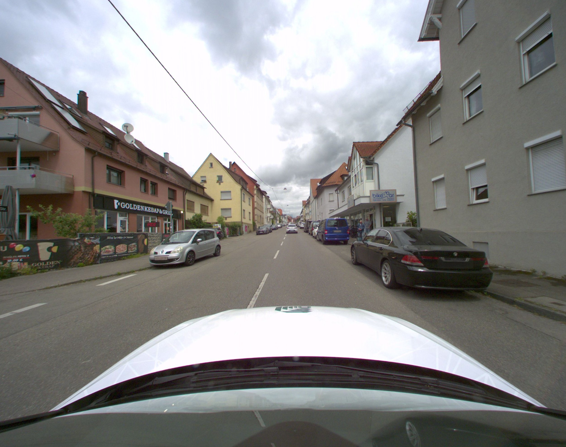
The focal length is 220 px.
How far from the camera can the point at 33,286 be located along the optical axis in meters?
7.16

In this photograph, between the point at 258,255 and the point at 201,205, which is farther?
the point at 201,205

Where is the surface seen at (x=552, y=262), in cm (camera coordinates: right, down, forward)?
(665, 95, 520)

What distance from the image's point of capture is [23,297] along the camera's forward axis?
5.98 metres

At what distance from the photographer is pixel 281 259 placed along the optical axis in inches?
364

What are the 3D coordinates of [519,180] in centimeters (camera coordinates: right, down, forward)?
(663, -118, 595)

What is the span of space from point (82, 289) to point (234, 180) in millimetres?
34045

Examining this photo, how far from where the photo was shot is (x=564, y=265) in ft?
16.2

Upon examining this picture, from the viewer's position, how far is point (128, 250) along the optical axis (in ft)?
38.8

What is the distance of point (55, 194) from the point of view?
47.1 feet

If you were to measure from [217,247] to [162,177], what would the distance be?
17021 mm

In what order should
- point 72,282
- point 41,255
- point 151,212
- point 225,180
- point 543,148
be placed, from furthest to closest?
point 225,180 > point 151,212 > point 41,255 > point 72,282 > point 543,148

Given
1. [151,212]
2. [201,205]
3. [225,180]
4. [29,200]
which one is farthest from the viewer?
[225,180]

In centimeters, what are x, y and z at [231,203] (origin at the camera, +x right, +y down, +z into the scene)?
(-849, -330, 3696)

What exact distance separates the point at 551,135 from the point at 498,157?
1.35m

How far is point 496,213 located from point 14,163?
25.9 metres

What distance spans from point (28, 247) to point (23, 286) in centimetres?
236

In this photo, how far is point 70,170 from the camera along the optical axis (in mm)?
14620

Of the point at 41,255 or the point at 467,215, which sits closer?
the point at 467,215

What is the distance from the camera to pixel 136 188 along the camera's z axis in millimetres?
19262

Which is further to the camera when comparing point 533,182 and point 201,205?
point 201,205

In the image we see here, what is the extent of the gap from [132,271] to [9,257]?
4.02 metres

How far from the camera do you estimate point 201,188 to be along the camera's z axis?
3368 cm
